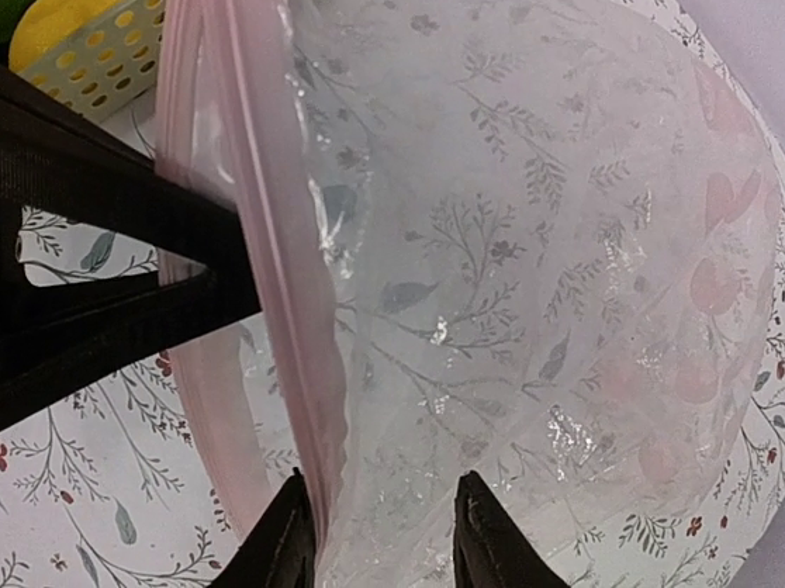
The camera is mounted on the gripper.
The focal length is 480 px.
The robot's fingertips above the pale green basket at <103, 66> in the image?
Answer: No.
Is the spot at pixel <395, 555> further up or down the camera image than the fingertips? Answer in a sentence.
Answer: In the camera image, the spot at pixel <395, 555> appears further down.
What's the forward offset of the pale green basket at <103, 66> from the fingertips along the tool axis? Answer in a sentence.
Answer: The approach depth from the fingertips to the pale green basket at <103, 66> is about 5.5 inches.
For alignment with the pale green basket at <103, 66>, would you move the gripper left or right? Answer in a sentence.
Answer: Measured against the claw, the pale green basket at <103, 66> lies left.
